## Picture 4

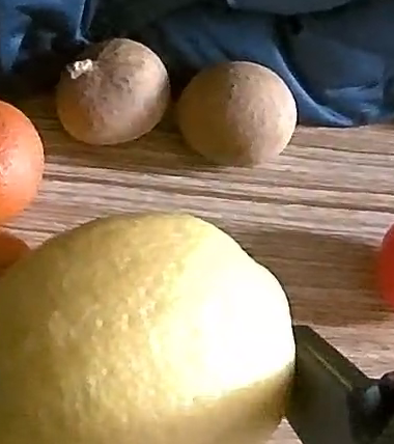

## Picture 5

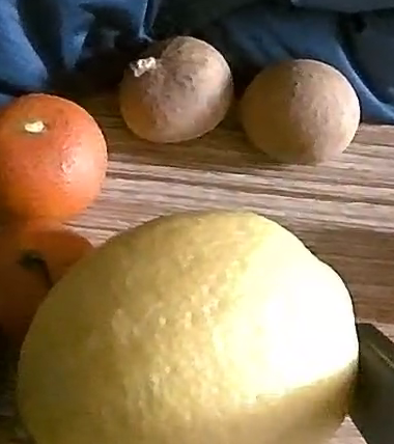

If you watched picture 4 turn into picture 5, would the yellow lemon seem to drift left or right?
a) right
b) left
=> a
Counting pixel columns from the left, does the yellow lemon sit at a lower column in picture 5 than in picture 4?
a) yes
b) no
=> b
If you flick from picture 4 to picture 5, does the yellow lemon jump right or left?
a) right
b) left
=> a
